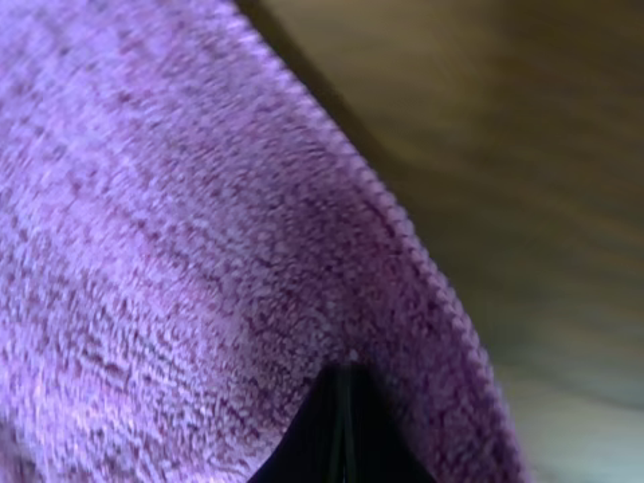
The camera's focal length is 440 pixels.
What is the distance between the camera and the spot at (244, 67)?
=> Roughly 7.8 cm.
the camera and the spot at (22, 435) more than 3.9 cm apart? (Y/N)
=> Y.
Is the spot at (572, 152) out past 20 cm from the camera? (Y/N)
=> N.
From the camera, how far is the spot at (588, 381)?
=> Looks like 10.5 cm.
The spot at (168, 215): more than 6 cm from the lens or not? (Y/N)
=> Y.
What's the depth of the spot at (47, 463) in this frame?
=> That's 9.7 cm.
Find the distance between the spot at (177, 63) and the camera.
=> Its depth is about 7.8 cm.
